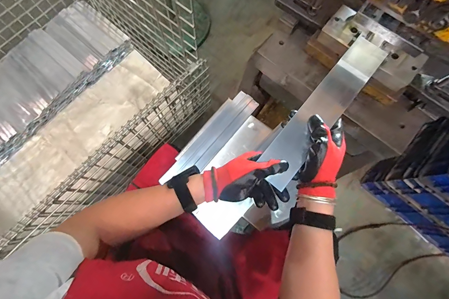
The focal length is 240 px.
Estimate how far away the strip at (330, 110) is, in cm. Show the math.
Edge pixels: (373, 44), (267, 180)
Physical size ≈ 30.2 cm
Size in pixels = √((373 - 267)² + (180 - 44)²) = 172 px
Depth = focal length × physical size / size in pixels = 240 × 30.2 / 172 = 42.1 cm
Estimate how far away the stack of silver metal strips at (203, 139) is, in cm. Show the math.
Edge pixels: (242, 91), (162, 184)
Physical size ≈ 32.7 cm
Size in pixels = √((242 - 162)² + (184 - 91)²) = 123 px
Depth = focal length × physical size / size in pixels = 240 × 32.7 / 123 = 63.8 cm
